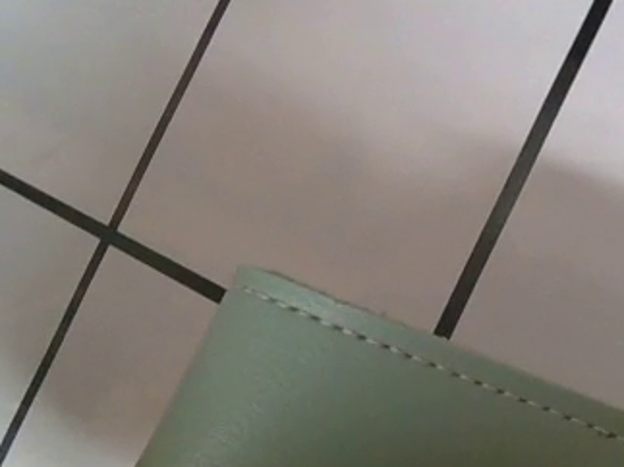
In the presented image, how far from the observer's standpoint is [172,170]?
0.668 feet

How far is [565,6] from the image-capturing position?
157mm

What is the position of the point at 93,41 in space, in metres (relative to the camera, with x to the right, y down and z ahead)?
(-0.062, -0.055, 0.238)

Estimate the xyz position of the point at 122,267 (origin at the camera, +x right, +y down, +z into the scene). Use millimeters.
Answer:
(-47, 9, 203)

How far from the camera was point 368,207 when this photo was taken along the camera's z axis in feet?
0.550

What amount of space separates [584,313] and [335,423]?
0.207ft

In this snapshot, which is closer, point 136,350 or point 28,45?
point 136,350

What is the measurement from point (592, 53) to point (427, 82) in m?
0.036

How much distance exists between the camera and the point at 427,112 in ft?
0.547

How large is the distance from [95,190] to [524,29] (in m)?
0.121

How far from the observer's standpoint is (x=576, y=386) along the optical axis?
5.14 inches

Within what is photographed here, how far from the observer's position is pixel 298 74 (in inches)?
7.50

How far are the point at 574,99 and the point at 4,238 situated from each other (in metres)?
0.164

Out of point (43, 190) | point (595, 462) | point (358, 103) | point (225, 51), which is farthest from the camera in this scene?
point (43, 190)

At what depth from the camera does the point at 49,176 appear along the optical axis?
230 millimetres

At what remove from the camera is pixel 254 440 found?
96mm

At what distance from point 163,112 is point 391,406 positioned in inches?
5.54

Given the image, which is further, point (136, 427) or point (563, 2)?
point (136, 427)

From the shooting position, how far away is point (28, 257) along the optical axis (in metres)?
0.224

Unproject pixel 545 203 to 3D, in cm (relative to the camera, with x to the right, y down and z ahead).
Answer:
(4.5, -0.6, 14.5)

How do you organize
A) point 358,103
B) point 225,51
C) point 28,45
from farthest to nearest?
point 28,45, point 225,51, point 358,103

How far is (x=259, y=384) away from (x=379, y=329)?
1.7 cm

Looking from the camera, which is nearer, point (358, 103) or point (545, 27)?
point (545, 27)
